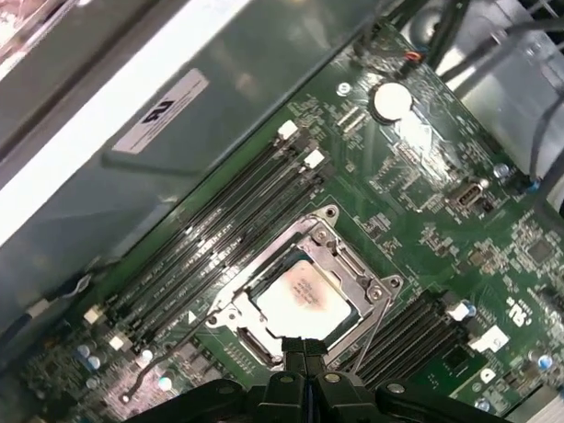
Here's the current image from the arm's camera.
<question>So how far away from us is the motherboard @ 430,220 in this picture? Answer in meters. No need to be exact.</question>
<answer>0.21 meters.</answer>
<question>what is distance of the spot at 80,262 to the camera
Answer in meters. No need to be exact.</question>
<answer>0.17 meters.</answer>
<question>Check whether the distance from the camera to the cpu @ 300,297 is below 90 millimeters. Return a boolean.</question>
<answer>False</answer>
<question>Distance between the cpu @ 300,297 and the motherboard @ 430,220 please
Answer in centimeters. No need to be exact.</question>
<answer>9 centimeters.</answer>
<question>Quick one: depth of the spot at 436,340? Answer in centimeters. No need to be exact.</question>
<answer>21 centimeters.</answer>
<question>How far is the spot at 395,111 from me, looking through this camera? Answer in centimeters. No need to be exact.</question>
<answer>20 centimeters.</answer>
